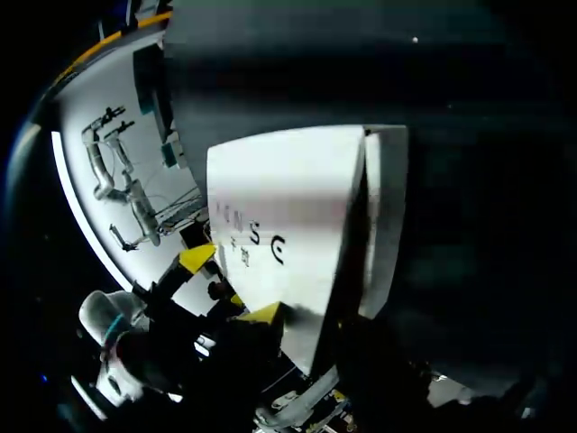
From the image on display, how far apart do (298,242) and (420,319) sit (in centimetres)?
13.4

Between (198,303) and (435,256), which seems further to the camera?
(198,303)

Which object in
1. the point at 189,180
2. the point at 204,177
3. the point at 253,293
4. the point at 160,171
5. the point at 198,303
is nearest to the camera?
the point at 253,293

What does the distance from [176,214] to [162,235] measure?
24.9 cm

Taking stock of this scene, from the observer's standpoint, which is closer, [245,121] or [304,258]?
[304,258]

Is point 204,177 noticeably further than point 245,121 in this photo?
Yes

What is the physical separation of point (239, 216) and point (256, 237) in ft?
0.091

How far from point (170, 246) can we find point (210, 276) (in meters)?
0.925

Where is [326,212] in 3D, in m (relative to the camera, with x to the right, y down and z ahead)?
(0.010, -0.008, 0.075)

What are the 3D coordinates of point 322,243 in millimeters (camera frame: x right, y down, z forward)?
(9, 5, 81)

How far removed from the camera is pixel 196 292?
314.8 centimetres

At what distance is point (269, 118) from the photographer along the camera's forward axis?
0.144m

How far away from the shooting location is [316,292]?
0.090 meters

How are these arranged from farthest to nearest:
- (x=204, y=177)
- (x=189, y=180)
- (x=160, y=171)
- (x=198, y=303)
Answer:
(x=198, y=303), (x=189, y=180), (x=160, y=171), (x=204, y=177)

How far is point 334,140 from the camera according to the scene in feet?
0.208

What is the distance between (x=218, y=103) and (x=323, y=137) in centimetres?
22.1

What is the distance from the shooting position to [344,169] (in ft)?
0.211

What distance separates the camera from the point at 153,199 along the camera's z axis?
7.045ft

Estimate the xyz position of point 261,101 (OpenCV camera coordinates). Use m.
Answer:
(-0.037, -0.118, 0.139)

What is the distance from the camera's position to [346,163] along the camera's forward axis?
6.3 centimetres

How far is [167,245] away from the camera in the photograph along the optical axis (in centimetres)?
257.6

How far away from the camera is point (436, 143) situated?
0.215ft
